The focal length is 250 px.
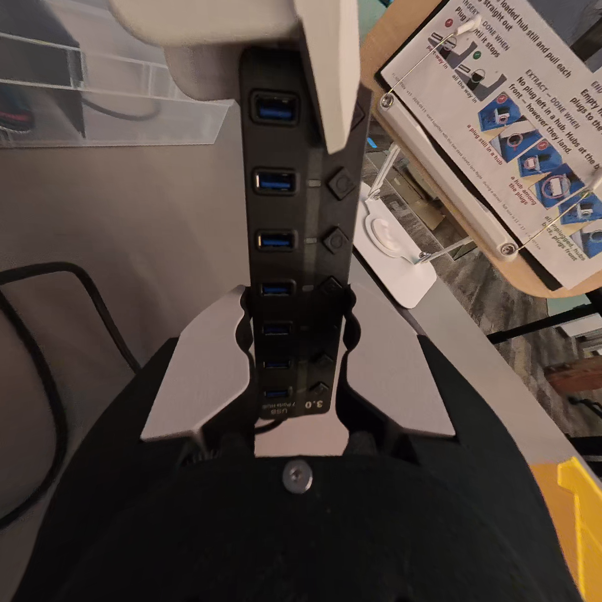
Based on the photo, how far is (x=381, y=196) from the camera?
2.325m

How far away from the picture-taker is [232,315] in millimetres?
103

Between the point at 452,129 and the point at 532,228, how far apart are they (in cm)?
12.3

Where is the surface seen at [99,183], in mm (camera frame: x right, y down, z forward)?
(-168, -98, 210)

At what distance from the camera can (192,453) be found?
62mm

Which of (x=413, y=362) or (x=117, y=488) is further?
(x=413, y=362)

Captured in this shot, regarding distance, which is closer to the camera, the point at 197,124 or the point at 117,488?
the point at 117,488

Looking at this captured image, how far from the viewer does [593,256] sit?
0.749ft

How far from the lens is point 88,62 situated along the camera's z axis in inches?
6.61

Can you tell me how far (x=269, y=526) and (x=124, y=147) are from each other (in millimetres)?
314

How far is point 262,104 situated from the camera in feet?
0.269

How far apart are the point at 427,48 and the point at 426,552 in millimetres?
367

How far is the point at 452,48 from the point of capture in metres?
0.240

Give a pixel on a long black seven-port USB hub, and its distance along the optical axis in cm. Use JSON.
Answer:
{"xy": [293, 228], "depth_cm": 10.2}

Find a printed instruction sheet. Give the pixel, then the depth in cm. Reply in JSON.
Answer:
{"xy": [508, 130], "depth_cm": 23.5}

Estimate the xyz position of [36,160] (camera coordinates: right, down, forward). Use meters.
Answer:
(-0.202, -0.107, 0.193)

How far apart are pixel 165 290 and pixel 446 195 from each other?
284mm

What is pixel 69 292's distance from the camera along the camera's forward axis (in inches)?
6.52

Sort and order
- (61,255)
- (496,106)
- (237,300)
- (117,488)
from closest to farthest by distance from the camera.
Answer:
1. (117,488)
2. (237,300)
3. (61,255)
4. (496,106)
